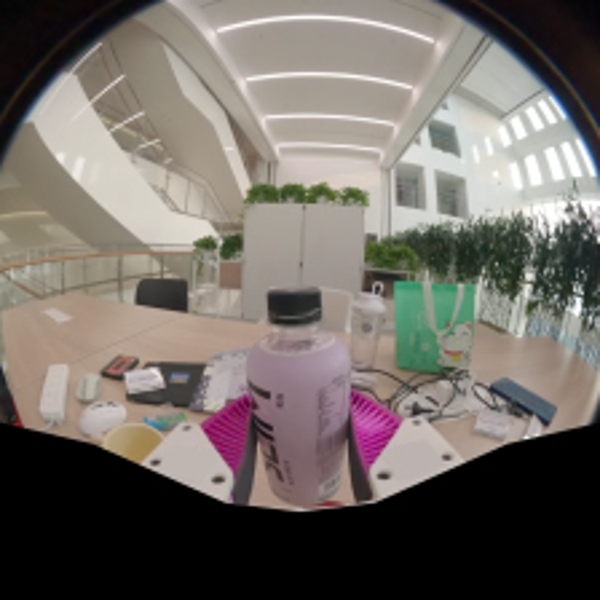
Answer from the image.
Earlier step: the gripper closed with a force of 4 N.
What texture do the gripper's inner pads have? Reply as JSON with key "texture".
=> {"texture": "ridged"}
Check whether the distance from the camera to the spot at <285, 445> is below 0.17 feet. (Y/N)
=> N
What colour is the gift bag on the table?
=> green
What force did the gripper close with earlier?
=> The gripper closed with a force of 4 N.
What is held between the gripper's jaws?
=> a bottle of purple drink
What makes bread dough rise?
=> yeast
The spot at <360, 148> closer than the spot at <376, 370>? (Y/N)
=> N
